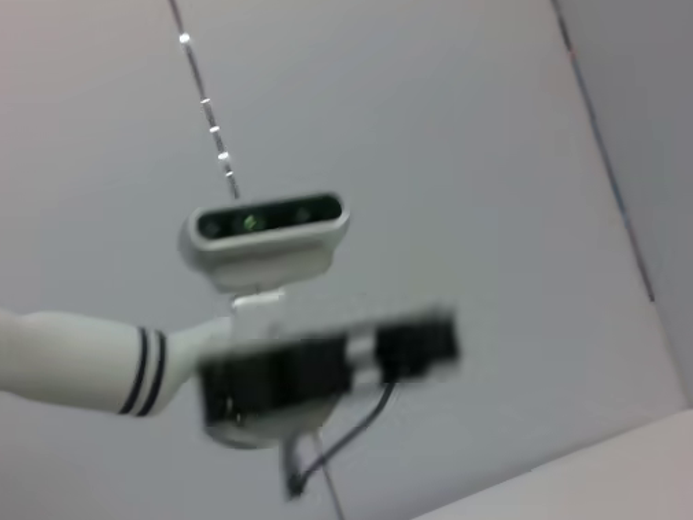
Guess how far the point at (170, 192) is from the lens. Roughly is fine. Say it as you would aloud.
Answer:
Eighty-six centimetres
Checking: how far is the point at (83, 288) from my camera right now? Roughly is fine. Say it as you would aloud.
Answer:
Eighty-four centimetres
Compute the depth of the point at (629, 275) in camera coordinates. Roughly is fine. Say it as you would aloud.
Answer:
Ninety-five centimetres
